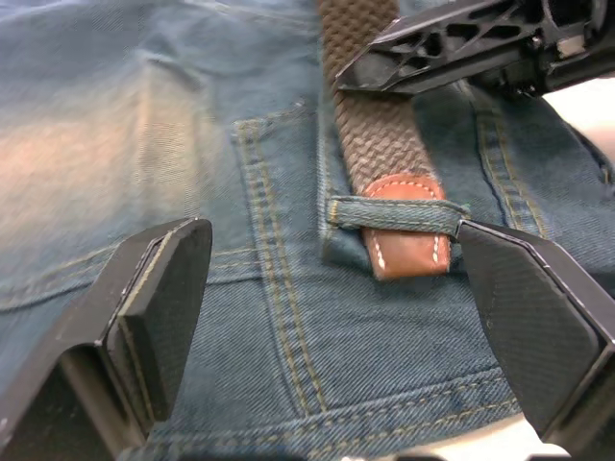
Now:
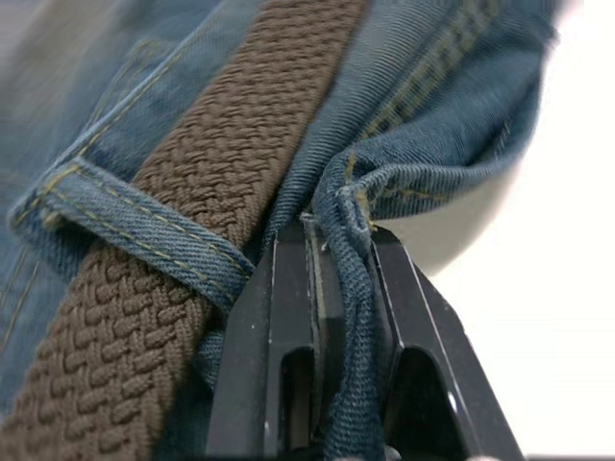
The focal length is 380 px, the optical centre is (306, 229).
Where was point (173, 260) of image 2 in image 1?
moved
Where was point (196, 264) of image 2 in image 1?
moved
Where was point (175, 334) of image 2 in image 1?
moved
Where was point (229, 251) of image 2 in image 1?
moved
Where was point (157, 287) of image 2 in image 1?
moved
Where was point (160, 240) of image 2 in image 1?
moved
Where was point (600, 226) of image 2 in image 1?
out of view
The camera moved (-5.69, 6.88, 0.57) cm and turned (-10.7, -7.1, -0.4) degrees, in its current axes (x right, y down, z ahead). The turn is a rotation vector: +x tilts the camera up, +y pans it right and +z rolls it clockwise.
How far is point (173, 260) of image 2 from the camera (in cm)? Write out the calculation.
Same point in image 1: it moved, so can't triangulate
Estimated depth ≈ 7.7 cm
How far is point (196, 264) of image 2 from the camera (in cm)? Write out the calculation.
Same point in image 1: it moved, so can't triangulate
Estimated depth ≈ 7.8 cm
